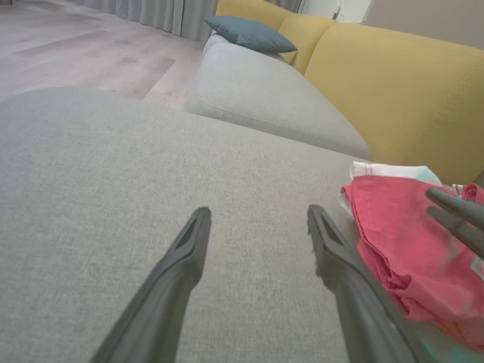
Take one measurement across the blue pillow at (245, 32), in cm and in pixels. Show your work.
Actual size ≈ 66.5 cm
Edges: (205, 19), (297, 49)
Apparent size = √((297 − 205)² + (49 − 19)²) = 97 px
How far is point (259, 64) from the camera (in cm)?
108.4
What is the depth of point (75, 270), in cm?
16.4
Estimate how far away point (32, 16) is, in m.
1.895
